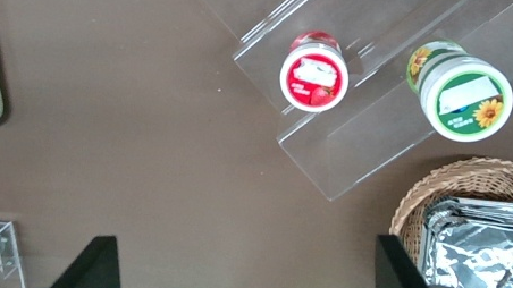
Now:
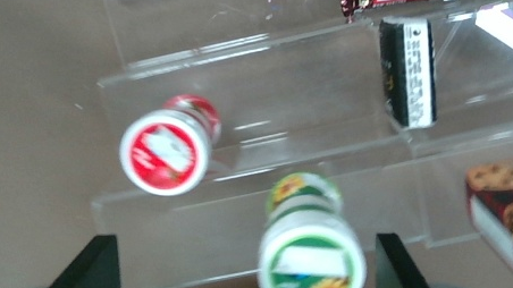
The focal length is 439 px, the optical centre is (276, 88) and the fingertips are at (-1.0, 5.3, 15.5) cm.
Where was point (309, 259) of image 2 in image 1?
[462, 93]
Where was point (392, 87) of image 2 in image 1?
out of view
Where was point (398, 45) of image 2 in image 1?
out of view
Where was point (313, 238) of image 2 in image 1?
[459, 76]
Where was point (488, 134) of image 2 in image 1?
out of view
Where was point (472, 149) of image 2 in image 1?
out of view
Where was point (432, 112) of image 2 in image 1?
out of view
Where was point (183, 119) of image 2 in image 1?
[316, 46]
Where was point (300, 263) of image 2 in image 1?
[457, 100]
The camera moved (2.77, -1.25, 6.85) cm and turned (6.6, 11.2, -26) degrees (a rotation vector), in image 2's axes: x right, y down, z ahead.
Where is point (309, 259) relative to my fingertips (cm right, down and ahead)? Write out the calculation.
Same point in image 1: (462, 93)
Lens distortion: small
Without the rotation = (462, 93) rotated by (-6.6, -11.2, 26) degrees = (342, 200)
Disparity in y = 200 - 259 = -59 px
Pixels from centre = 200 - 88 = 112 px
Depth = (focal length × move down - pixels from centre × move ahead) / disparity = (439 × (-1.25) - 112 × 6.85) / (-59) = (-548.75 - 767.2) / (-59) = -1315.95 / (-59) = 22.3 cm
Right of the camera = (x - centre x) × depth / focal length = (309 - 276) × 22.3 / 439 = 1.7 cm
Down from the camera = (y - centre y) × depth / focal length = (259 - 88) × 22.3 / 439 = 8.7 cm
From the fingertips = (right, down, depth) - fingertips = (1.7, 8.7, 22.3) - (-1.0, 5.3, 15.5) = (2.7, 3.4, 6.8) cm
Would closing now pinch that exact spot? no
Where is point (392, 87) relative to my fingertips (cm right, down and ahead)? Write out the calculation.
Same point in image 1: out of view, so can't triangulate
Depth ≈ 31.8 cm
Right of the camera = (x - centre x) × depth / focal length = (392 - 276) × 31.8 / 439 = 8.4 cm
Down from the camera = (y - centre y) × depth / focal length = (87 - 88) × 31.8 / 439 = -0.1 cm
From the fingertips = (right, down, depth) - fingertips = (8.4, -0.1, 31.8) - (-1.0, 5.3, 15.5) = (9.4, -5.4, 16.3) cm
Would closing now pinch that exact spot? no
